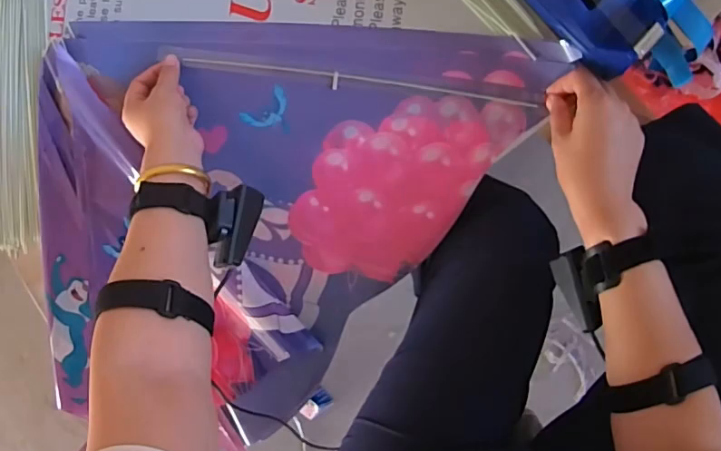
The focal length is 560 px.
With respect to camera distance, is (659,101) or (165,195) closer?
(165,195)

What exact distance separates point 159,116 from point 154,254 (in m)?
0.14

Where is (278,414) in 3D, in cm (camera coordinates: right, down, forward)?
(-8.5, 21.5, 60.5)

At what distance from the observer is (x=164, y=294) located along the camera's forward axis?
0.37 meters

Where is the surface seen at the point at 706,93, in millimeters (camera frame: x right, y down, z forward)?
(586, -187, 781)

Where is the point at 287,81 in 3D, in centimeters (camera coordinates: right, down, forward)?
(-7.0, -14.0, 53.0)

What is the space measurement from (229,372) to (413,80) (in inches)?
14.28

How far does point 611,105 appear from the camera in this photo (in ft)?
1.34

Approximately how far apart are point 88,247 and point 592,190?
0.53 m

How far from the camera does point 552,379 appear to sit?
1027 millimetres

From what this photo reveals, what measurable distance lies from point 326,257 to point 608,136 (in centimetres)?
29.5

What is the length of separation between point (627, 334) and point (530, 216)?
0.20 metres

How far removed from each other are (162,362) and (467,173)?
0.32 meters

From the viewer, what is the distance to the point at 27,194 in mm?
615

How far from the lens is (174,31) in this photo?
0.54 meters

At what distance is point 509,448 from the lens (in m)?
0.55

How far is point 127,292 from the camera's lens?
367 millimetres

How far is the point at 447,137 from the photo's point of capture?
51.6 cm

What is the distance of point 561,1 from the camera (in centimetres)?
41.6
